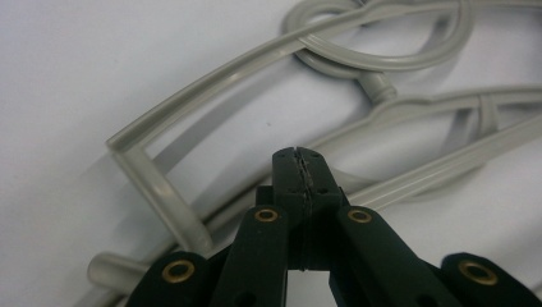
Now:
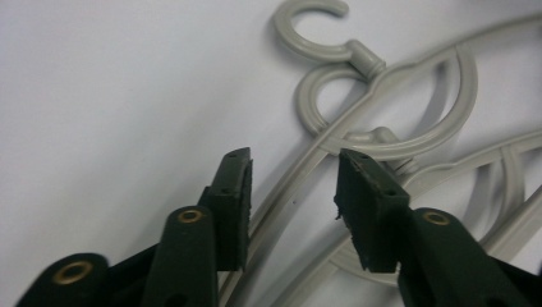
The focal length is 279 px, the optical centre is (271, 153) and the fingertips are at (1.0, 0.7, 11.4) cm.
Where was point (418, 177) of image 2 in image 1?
[395, 105]
